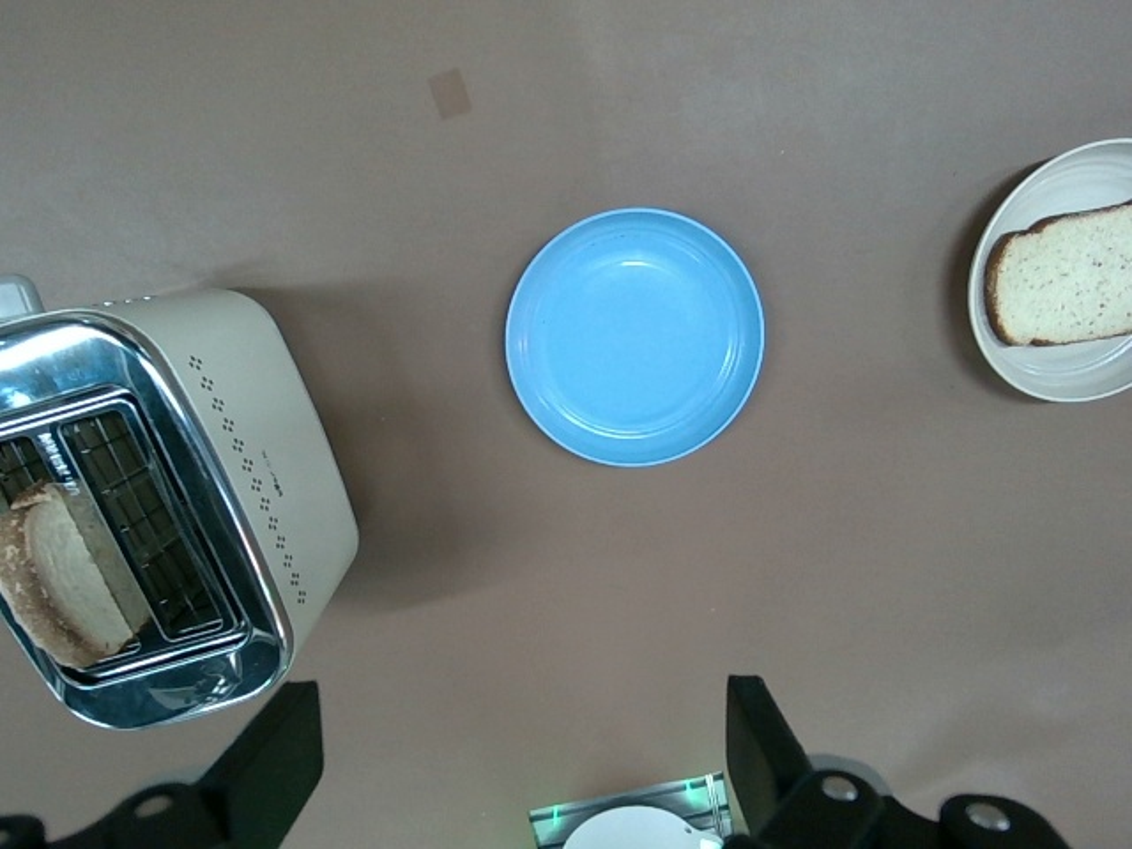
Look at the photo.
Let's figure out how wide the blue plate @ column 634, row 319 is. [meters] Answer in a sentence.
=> Edge to edge, the blue plate @ column 634, row 319 spans 0.198 meters.
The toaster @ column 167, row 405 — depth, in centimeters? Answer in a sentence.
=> The toaster @ column 167, row 405 has a depth from the camera of 36.4 centimeters.
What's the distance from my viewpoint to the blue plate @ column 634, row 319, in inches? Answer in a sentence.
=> Seen from the camera, the blue plate @ column 634, row 319 lies at a depth of 21.0 inches.
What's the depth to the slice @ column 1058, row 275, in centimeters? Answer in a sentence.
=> In camera coordinates, the slice @ column 1058, row 275 has a depth of 52.9 centimeters.
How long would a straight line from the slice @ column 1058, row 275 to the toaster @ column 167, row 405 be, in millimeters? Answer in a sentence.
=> Taking depth into account, the slice @ column 1058, row 275 and the toaster @ column 167, row 405 are 628 millimeters apart.
